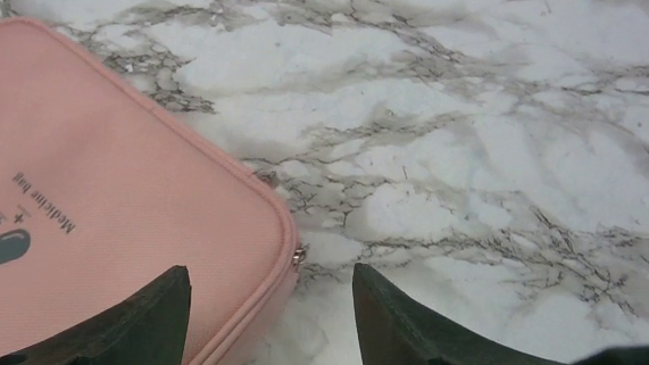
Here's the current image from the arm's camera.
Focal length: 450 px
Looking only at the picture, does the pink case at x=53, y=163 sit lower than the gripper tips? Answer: No.
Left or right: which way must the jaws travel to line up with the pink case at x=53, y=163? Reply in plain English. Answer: That's left.
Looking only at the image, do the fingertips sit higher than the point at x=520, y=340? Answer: Yes.
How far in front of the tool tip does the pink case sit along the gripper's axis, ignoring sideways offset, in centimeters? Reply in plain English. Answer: About 10.8 centimetres, forward only.
